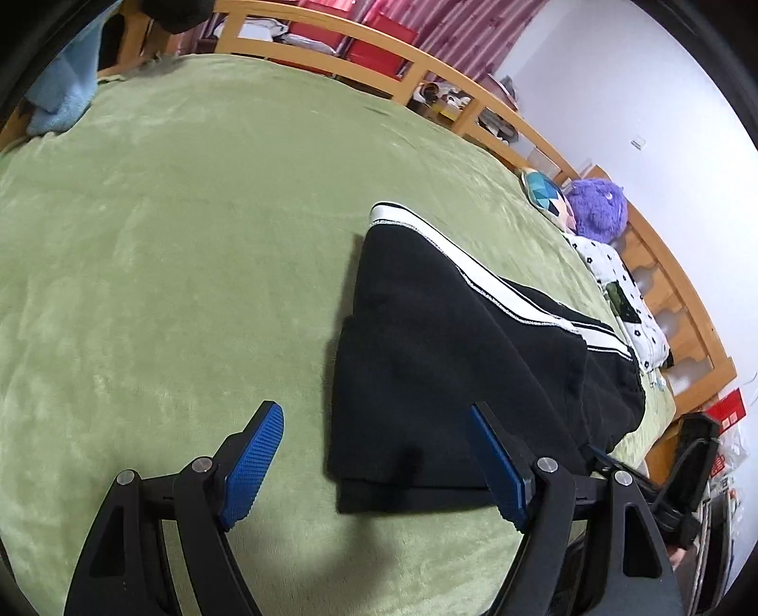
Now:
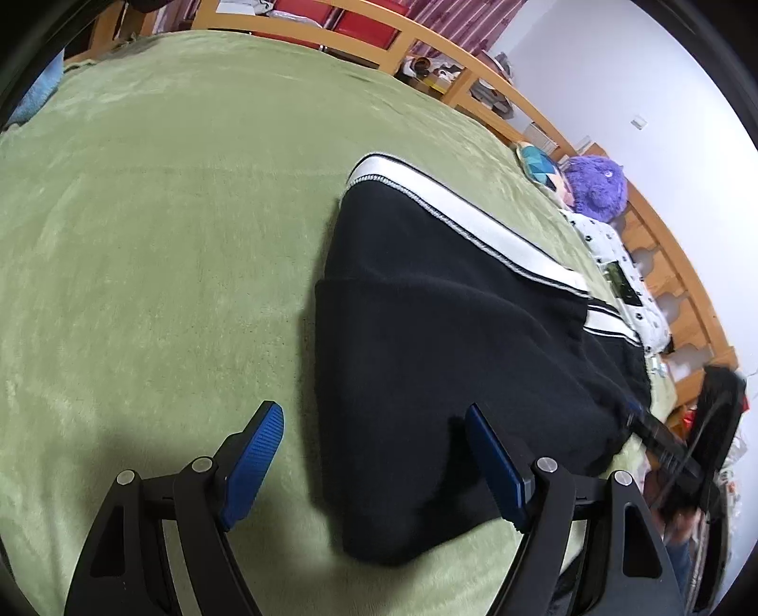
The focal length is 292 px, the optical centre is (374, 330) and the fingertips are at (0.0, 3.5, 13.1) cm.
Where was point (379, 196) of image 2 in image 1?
[395, 238]
